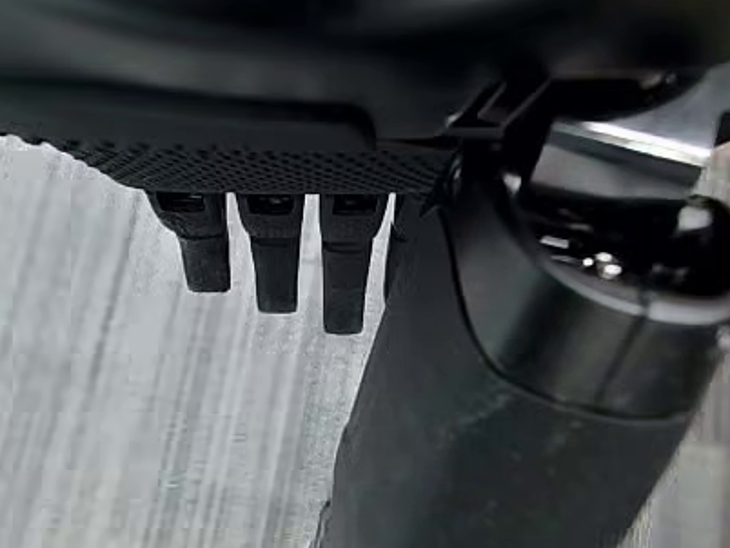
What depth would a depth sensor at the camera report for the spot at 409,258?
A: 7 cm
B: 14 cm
A
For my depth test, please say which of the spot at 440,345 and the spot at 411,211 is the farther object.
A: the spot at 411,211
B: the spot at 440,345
A
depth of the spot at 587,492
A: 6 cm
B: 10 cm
A
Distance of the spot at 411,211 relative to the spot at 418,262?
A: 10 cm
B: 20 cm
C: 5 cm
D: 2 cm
C
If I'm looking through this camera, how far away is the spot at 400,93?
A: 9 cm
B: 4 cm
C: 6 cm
C
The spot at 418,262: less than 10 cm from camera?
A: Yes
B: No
A
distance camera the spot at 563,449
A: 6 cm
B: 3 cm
A
